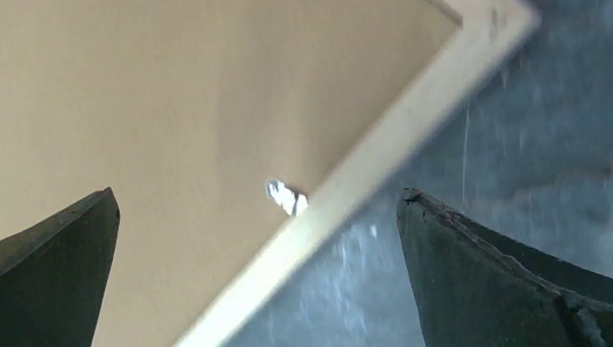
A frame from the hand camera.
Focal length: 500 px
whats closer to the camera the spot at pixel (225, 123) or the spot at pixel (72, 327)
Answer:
spot at pixel (72, 327)
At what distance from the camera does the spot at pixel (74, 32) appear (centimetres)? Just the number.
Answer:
26.0
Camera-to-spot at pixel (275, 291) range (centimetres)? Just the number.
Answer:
22.9
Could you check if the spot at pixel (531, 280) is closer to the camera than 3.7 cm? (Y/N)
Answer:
N.
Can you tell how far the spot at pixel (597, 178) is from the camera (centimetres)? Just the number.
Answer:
16.9
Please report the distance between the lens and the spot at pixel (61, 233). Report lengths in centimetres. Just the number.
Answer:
10.5
